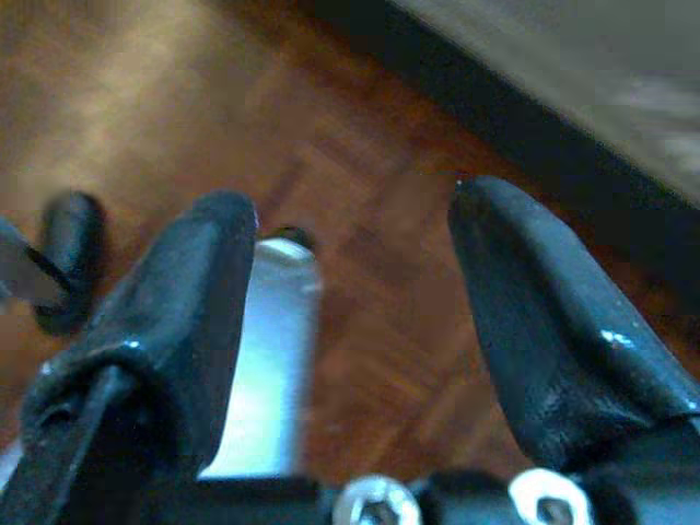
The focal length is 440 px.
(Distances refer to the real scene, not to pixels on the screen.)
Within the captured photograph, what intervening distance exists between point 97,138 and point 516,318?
698 millimetres

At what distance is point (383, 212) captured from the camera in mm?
660

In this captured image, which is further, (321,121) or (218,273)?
(321,121)

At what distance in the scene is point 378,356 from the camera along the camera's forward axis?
0.695 metres

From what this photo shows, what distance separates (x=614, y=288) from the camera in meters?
0.063

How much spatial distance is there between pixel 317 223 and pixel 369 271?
0.352 feet

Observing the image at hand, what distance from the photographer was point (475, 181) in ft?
0.288

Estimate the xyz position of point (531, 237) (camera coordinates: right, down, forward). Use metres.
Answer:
(0.029, -0.003, 0.068)

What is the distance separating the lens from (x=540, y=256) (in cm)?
6.5

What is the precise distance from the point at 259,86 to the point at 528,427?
2.090 feet

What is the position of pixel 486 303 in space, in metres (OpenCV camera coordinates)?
(0.026, 0.008, 0.080)

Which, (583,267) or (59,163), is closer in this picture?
(583,267)

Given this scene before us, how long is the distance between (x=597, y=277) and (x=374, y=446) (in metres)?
0.731

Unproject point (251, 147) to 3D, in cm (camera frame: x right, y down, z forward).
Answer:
(-13.6, -16.0, 64.1)

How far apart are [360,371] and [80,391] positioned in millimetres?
661

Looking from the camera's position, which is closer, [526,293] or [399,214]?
[526,293]

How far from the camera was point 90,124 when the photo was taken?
0.625 meters

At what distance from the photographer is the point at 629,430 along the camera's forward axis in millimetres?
57

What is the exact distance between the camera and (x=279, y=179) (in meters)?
0.652

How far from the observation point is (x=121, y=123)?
2.053 ft

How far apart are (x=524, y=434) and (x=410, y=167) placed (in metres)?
0.603
